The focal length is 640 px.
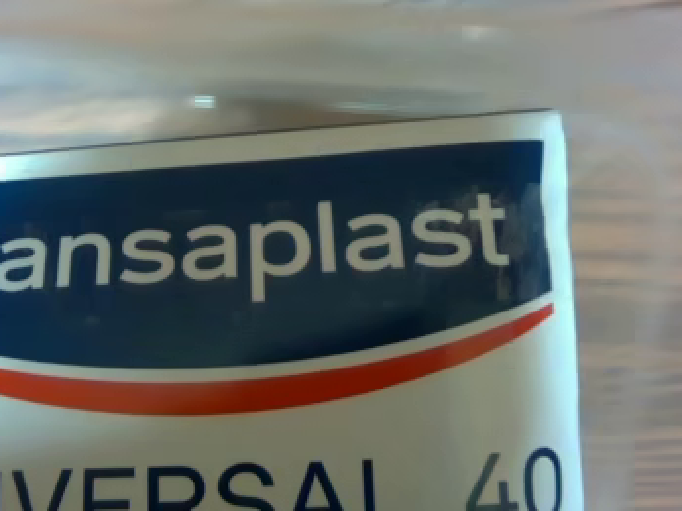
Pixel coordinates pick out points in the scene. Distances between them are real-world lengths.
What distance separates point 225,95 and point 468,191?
0.355ft

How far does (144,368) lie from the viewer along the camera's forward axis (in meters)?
0.058

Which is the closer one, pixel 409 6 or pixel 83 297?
pixel 83 297

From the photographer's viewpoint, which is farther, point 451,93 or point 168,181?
point 451,93

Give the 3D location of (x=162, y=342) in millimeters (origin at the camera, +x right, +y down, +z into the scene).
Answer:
(-17, 8, 58)

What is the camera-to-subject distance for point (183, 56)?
0.155m

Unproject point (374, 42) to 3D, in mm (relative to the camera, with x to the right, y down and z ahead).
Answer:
(7, -50, 156)

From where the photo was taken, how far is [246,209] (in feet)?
0.201

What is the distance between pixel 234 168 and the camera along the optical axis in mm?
63

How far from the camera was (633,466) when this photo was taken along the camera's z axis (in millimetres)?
182

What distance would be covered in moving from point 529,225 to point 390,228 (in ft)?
0.044

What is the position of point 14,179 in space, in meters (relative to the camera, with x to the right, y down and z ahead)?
(-0.033, -0.008, 0.061)

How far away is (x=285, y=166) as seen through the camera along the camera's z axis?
0.063 meters

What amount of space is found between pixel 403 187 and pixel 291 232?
0.038ft

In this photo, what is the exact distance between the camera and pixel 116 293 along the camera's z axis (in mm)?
59

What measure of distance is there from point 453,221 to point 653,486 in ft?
0.514

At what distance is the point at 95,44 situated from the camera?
15.4cm

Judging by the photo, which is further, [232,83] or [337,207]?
[232,83]

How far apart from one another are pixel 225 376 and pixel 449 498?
0.023 metres

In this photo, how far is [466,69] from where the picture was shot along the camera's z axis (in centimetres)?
15.7
